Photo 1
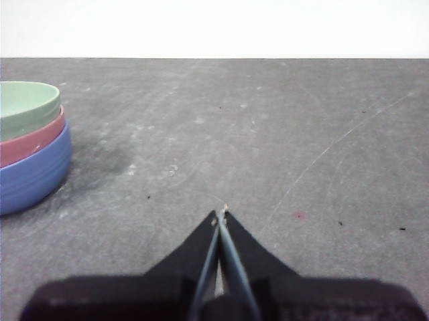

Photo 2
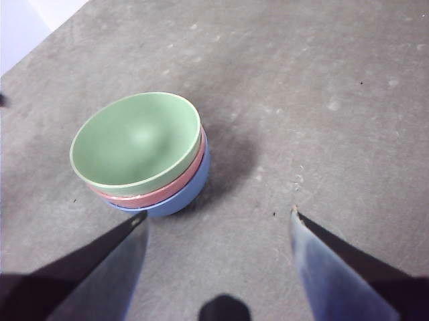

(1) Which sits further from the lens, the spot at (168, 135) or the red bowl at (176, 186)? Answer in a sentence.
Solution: Of the two, the red bowl at (176, 186) and the spot at (168, 135), the farther is the spot at (168, 135).
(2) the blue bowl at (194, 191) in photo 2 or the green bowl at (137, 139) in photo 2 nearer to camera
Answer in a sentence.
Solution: In the depth comparison of the blue bowl at (194, 191) in photo 2 and the green bowl at (137, 139) in photo 2, the closer one is the blue bowl.
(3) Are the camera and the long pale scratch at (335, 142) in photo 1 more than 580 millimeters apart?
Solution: no
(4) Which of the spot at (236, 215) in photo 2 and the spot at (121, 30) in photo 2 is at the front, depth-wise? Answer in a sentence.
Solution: Of the spot at (121, 30) in photo 2 and the spot at (236, 215) in photo 2, the one nearer the lens is the spot at (236, 215) in photo 2.
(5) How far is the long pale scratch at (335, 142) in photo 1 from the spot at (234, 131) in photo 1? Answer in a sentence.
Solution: The Euclidean distance from the long pale scratch at (335, 142) in photo 1 to the spot at (234, 131) in photo 1 measures 138 millimeters.
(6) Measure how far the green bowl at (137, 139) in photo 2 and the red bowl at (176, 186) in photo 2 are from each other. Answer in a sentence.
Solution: The direct distance between the green bowl at (137, 139) in photo 2 and the red bowl at (176, 186) in photo 2 works out to 135 millimeters.
